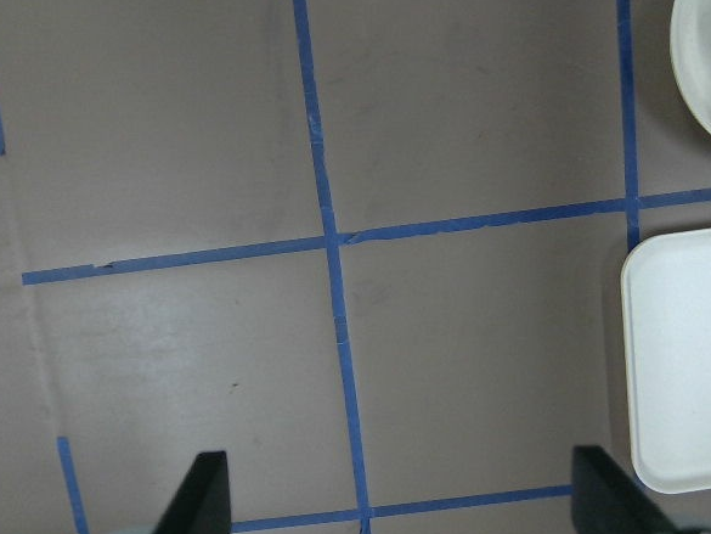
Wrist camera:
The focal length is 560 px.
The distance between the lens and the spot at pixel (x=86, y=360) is 46.1 cm.
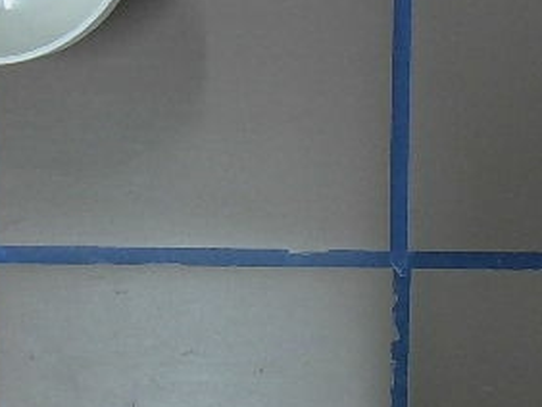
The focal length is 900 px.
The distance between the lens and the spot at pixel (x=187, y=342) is 50.7 cm.
